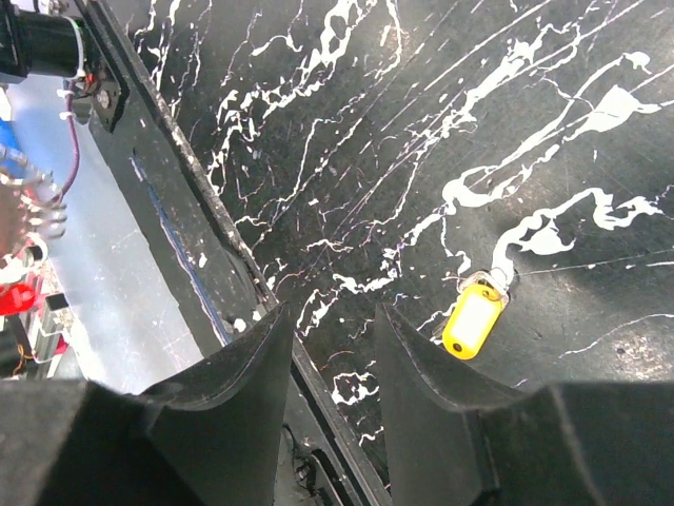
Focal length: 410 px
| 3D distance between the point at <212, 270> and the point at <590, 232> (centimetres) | 32 |
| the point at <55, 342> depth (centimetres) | 83 |
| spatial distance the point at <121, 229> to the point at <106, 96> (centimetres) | 16 |
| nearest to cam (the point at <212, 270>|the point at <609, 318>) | point at <609, 318> |
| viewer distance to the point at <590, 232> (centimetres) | 18 |
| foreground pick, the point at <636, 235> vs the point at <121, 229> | point at <636, 235> |
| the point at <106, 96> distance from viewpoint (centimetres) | 46 |
